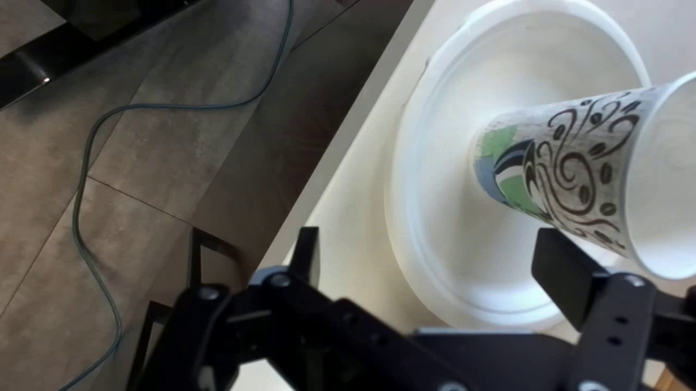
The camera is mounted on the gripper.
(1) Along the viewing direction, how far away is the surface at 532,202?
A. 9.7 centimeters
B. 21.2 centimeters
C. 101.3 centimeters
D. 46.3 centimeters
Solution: B.
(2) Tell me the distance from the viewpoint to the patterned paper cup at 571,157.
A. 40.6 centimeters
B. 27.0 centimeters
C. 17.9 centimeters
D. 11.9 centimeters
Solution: C.
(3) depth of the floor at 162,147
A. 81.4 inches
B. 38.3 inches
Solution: B.
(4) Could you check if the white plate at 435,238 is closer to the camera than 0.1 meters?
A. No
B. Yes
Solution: A.
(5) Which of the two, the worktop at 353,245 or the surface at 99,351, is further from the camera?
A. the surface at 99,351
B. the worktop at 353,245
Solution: A.
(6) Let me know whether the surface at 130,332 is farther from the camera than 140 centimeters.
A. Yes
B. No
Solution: B.
